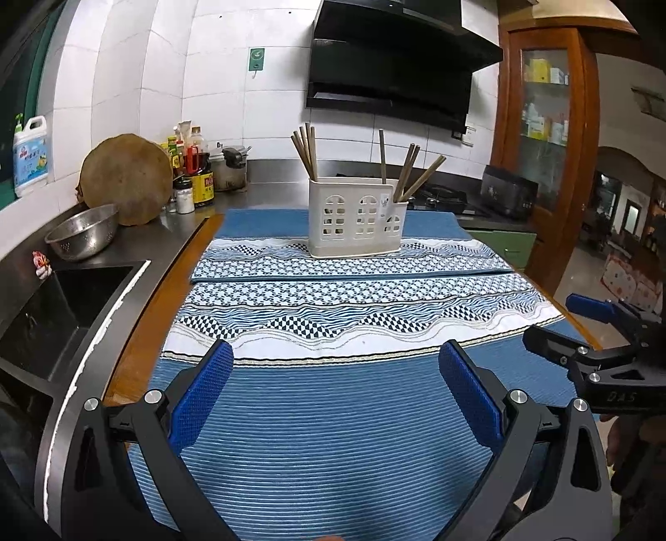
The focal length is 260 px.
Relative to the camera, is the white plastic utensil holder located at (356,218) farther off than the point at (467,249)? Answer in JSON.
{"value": false}

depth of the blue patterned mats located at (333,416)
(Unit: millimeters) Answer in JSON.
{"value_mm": 216}

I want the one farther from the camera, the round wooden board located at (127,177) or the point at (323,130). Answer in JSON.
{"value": "point at (323,130)"}

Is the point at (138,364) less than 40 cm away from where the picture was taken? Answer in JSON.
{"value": true}

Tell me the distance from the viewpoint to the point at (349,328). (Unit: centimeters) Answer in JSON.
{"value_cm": 32.8}

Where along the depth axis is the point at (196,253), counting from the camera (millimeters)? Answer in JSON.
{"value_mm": 482}

